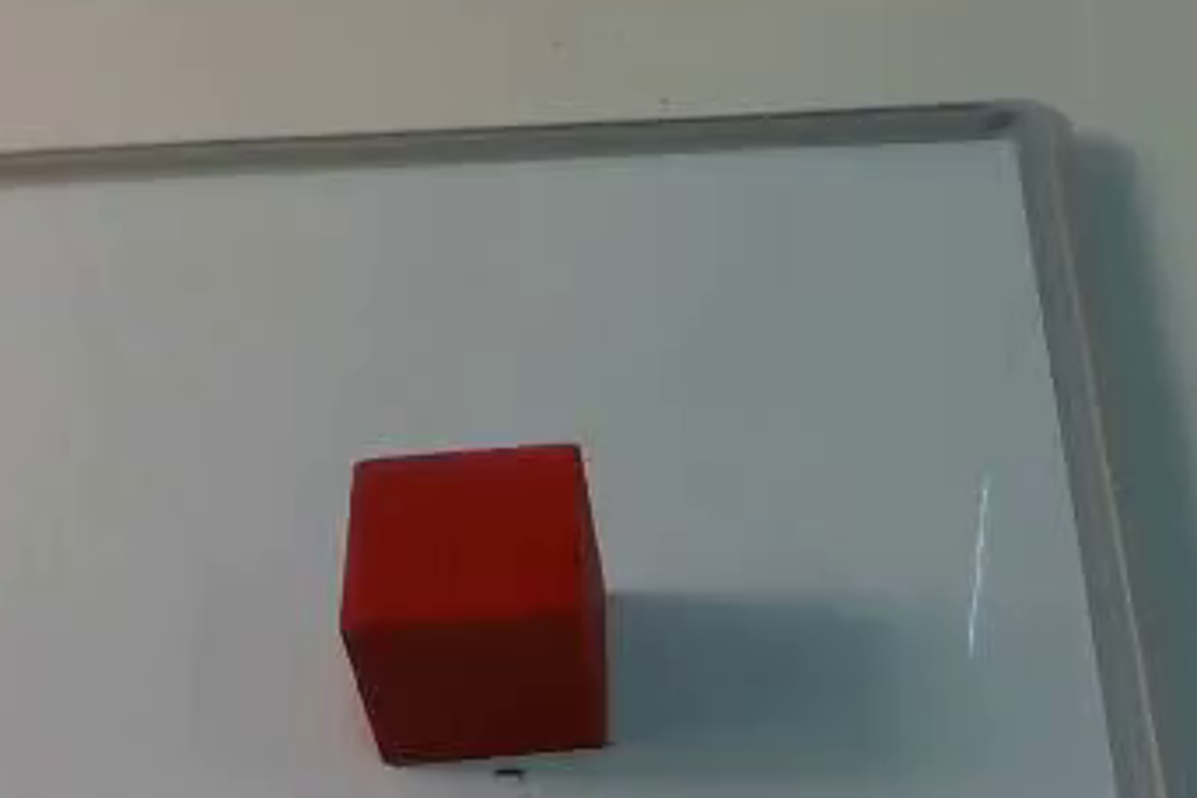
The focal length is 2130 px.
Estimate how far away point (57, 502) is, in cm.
54.0
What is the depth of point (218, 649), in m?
0.505
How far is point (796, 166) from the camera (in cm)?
62.5
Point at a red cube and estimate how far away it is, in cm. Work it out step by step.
Pixel: (470, 575)
Endpoints: (460, 452), (484, 759)
Apparent size = √((484 − 460)² + (759 − 452)²) = 308 px
Physical size ≈ 6.8 cm
Depth = focal length × physical size / apparent size = 2130 × 6.8 / 308 = 47.0 cm
